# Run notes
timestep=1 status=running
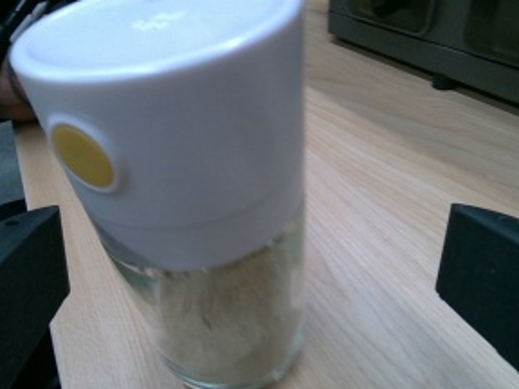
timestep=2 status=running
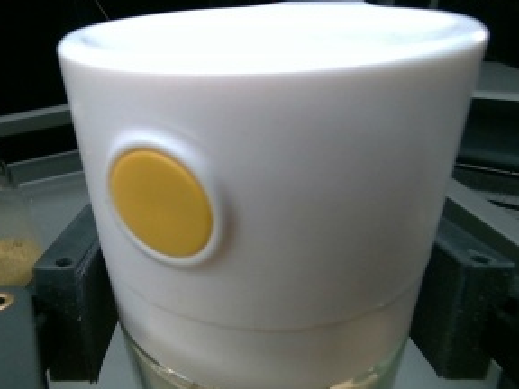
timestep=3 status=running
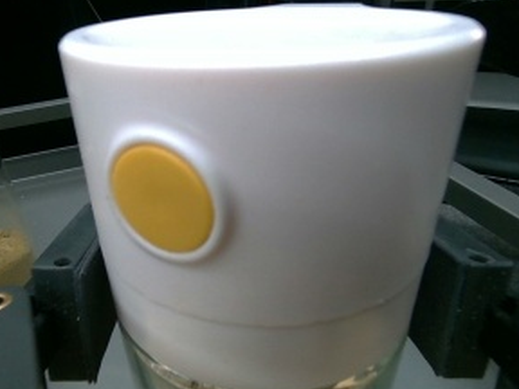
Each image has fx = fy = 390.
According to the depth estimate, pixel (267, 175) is 45 millimeters from the camera.
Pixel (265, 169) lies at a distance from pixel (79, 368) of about 55 millimeters.
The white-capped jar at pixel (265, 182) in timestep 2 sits 45 millimeters from the camera.
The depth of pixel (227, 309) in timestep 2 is 55 millimeters.
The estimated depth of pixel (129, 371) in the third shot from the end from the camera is 134 millimeters.
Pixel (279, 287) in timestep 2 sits 53 millimeters from the camera.
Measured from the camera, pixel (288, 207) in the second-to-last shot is 46 millimeters away.
